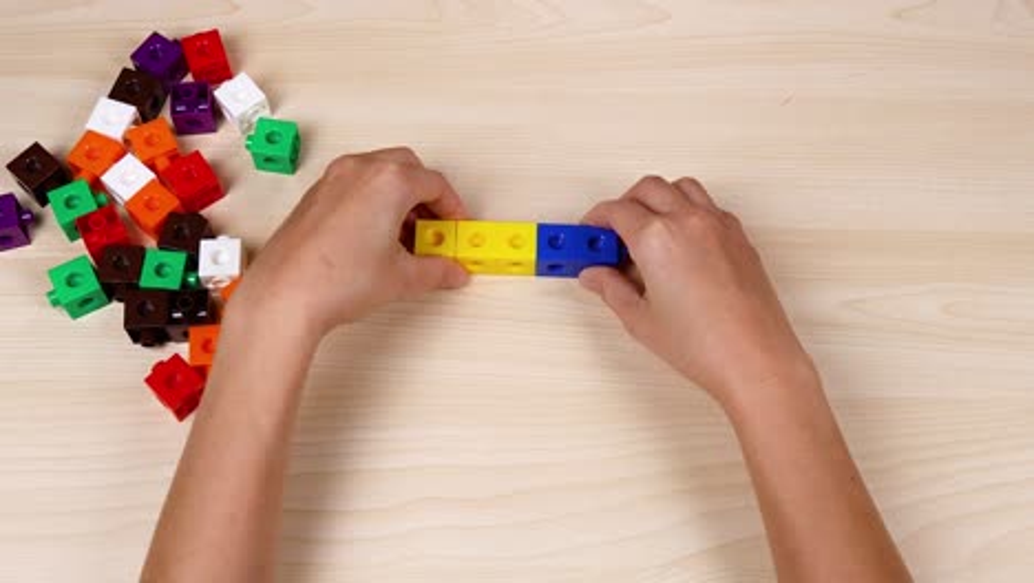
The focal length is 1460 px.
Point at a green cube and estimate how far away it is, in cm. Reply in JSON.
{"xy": [76, 288], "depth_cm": 68.0}
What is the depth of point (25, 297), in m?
0.693
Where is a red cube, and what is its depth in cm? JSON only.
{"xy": [177, 385], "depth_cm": 66.7}
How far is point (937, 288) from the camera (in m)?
0.705
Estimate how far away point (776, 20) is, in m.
0.776
